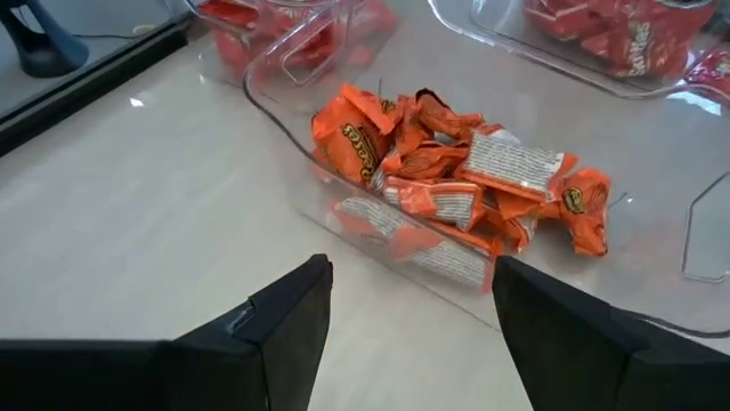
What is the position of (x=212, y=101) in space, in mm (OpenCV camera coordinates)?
(-142, -99, 335)

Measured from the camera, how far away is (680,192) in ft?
1.029

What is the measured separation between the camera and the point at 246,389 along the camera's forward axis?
0.177ft

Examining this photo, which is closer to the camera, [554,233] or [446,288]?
[446,288]

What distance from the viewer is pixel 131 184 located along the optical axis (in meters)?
0.282

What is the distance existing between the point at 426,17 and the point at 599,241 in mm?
319

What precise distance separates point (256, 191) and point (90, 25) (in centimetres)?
224.9

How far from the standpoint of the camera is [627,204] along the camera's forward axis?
30.2 cm

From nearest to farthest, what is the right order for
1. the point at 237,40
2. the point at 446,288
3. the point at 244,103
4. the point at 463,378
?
the point at 463,378, the point at 446,288, the point at 237,40, the point at 244,103

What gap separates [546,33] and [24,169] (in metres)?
0.499

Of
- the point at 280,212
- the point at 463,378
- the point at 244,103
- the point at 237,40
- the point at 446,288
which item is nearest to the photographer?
the point at 463,378

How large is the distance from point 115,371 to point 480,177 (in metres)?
0.238

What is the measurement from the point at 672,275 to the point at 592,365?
0.278m

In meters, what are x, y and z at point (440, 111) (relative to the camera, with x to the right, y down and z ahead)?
(0.056, -0.076, 0.285)

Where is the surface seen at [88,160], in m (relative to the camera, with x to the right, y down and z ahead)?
(-0.223, -0.039, 0.291)

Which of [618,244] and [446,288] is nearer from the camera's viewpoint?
[446,288]

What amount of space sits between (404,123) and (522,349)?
23.0cm

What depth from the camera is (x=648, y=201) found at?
1.003 feet

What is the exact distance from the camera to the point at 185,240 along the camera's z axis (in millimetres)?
260

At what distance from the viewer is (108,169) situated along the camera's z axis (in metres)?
0.288

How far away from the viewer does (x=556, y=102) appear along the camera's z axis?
14.43 inches

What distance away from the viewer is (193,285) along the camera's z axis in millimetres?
243

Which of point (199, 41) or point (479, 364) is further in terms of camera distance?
point (199, 41)
